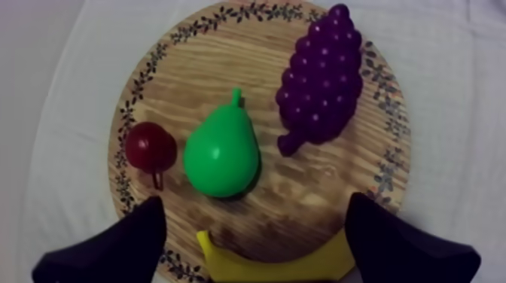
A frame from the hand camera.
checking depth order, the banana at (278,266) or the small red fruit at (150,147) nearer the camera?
It's the banana.
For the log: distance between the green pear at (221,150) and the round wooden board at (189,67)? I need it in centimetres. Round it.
Looks like 14 cm.
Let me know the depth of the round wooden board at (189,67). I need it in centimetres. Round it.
Approximately 33 cm.
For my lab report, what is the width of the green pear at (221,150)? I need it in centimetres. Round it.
7 cm
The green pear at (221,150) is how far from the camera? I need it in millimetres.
About 235 mm.
